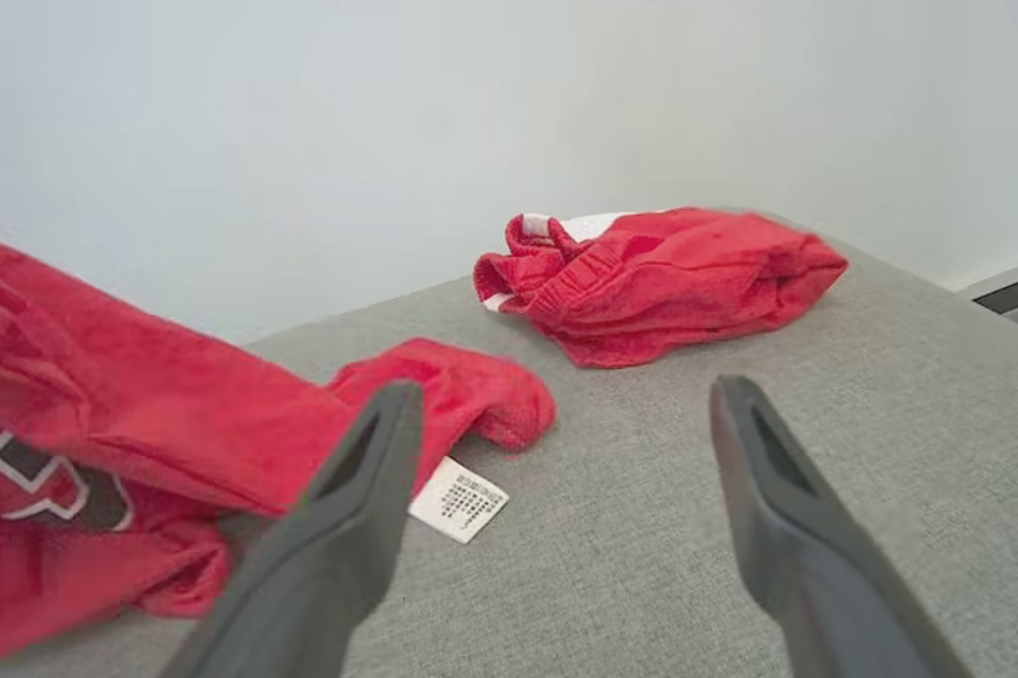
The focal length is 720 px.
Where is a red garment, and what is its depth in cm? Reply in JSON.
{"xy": [633, 284], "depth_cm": 32.2}
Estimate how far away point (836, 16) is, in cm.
67.8
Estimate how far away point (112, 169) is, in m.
0.552
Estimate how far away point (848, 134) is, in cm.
73.5
